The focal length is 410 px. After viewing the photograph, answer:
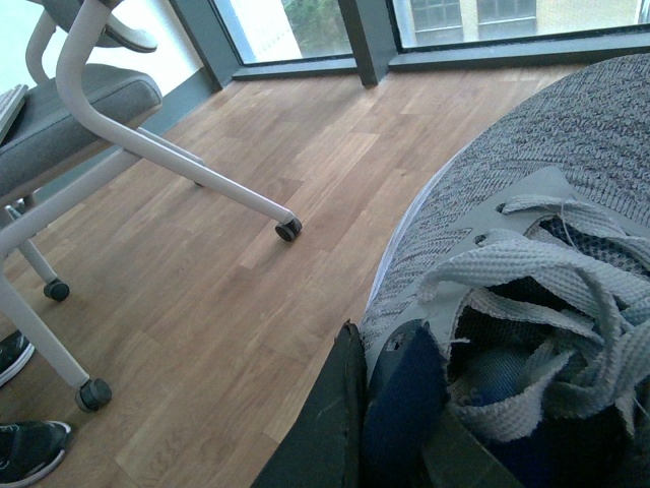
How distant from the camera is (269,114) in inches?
61.04

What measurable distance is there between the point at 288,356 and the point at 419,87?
0.96 m

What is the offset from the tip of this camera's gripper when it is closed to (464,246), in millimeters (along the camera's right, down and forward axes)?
(27, -22, 3)

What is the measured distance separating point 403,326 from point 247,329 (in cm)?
76.3

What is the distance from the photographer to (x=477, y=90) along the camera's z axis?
1130 millimetres

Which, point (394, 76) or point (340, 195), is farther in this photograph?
point (394, 76)

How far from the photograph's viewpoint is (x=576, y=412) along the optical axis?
0.08 metres

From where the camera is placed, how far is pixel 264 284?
35.06 inches

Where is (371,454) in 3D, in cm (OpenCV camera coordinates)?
(0.7, 3.2, 6.4)

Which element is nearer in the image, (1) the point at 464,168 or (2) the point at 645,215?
(2) the point at 645,215

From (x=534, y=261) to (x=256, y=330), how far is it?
76.5cm

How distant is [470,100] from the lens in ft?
3.64

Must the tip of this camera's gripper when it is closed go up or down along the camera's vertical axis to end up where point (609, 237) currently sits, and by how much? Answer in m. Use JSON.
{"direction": "up", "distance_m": 0.024}

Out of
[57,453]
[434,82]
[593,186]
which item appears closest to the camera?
[593,186]

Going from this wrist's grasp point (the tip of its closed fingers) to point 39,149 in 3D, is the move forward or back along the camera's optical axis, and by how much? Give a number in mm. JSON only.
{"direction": "forward", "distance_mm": 487}

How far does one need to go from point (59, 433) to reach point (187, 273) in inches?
16.66

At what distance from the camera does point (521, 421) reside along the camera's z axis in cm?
7.3

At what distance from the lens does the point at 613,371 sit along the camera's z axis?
0.07m

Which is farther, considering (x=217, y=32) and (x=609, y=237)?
(x=217, y=32)

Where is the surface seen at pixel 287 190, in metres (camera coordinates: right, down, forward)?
(-0.101, -0.164, 1.126)

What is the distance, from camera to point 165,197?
1.38m

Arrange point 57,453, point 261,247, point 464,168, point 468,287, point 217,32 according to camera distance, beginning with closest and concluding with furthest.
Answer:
point 468,287, point 464,168, point 57,453, point 261,247, point 217,32

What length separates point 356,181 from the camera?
1.03m

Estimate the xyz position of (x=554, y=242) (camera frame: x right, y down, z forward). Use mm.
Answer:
(56, -2, 98)

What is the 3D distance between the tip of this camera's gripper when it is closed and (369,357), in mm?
18

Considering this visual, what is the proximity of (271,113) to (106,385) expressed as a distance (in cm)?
111.8

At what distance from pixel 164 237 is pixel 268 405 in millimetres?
712
